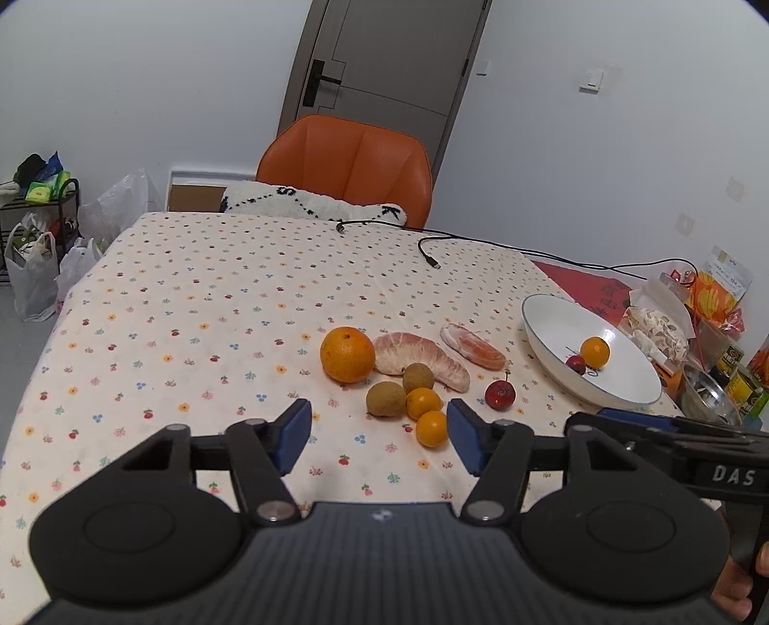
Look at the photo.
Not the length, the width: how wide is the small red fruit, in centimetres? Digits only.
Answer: 2.7
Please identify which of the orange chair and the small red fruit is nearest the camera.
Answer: small red fruit
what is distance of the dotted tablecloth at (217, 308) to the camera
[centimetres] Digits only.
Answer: 29.8
